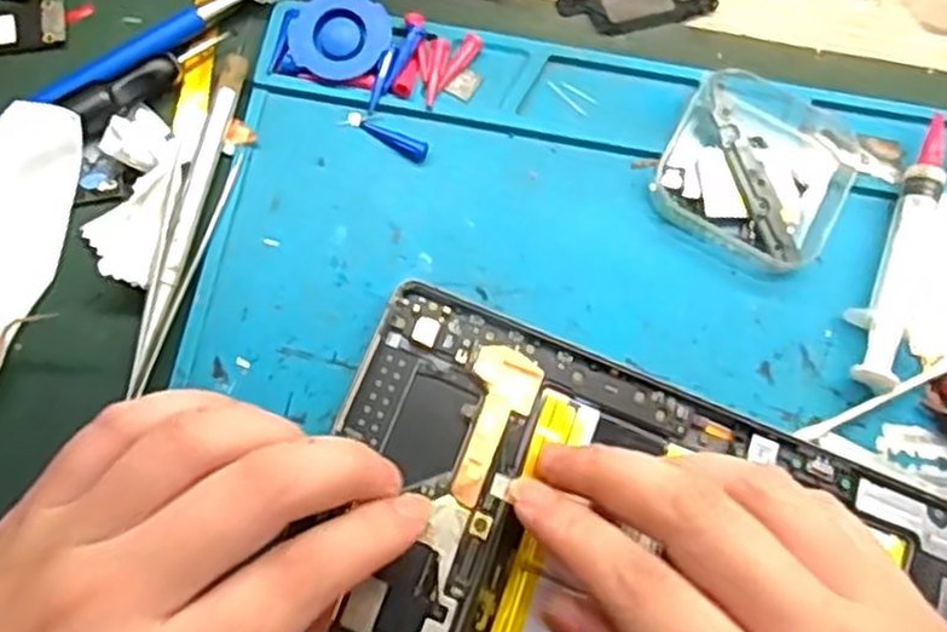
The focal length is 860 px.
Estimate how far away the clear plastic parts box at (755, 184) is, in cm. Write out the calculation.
Edges: (676, 127), (839, 214)
True span: about 6.8 cm
Span in the image = sqrt((839 - 676)^2 + (214 - 127)^2) = 185 px
Distance from the camera = focal length * true span / span in the image = 860 * 6.8 / 185 = 31.6 cm
